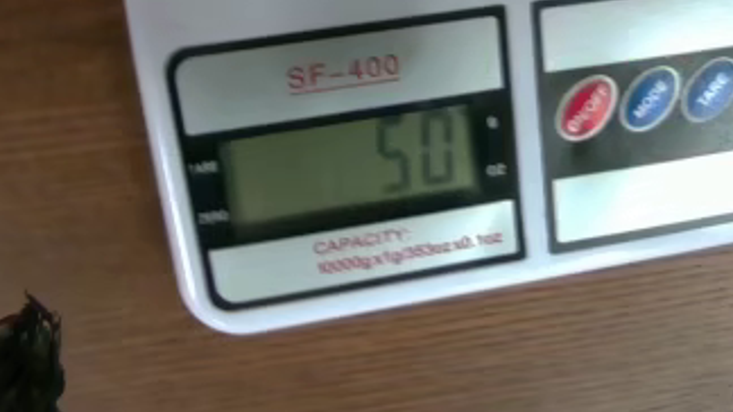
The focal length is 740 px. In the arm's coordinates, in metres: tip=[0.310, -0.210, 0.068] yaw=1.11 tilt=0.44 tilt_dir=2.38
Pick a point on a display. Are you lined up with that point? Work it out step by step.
Display: pixel (378, 159)
Spot straight below the gripper: (367, 250)
Offset right in the picture ≈ 0.001 m
Offset up in the picture ≈ 0.020 m
Picture right, in the arm's axes = (cos(yaw), sin(yaw)) = (cos(1.11), sin(1.11)) = (0.445, 0.896)
Picture up, in the arm's axes = (-sin(yaw), cos(yaw)) = (-0.896, 0.445)
Move = offset right · picture right + offset up · picture up = 0.001 · (0.445, 0.896) + 0.020 · (-0.896, 0.445) = (-0.017, 0.010) m
Goal = tip + move = (0.310, -0.210) + (-0.017, 0.010) = (0.293, -0.200) m
Distance to move = √((-0.017)² + 0.010²) = 0.01972 m
Lined up (within 0.02 m)? 0.01972 < 0.02, so yes
